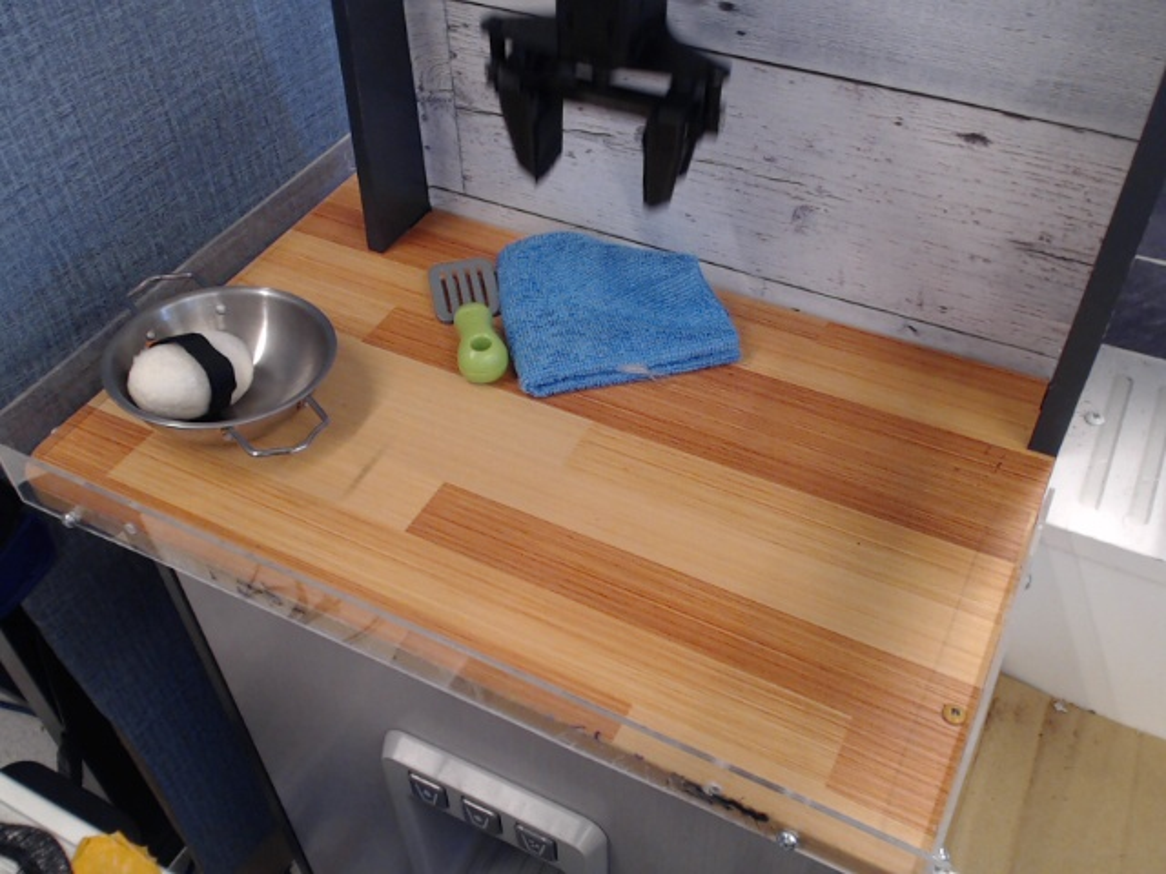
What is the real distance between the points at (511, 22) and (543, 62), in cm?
2.2
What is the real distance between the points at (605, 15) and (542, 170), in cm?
8.9
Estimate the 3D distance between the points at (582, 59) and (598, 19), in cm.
2.0
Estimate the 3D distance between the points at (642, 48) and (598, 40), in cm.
2.1
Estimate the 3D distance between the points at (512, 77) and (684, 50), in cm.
6.9
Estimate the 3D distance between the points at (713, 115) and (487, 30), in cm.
9.5
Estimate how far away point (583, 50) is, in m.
0.419
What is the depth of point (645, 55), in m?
0.422
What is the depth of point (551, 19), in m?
0.439
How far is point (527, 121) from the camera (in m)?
0.452
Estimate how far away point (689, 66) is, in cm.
41.7
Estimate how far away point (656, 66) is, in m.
0.418
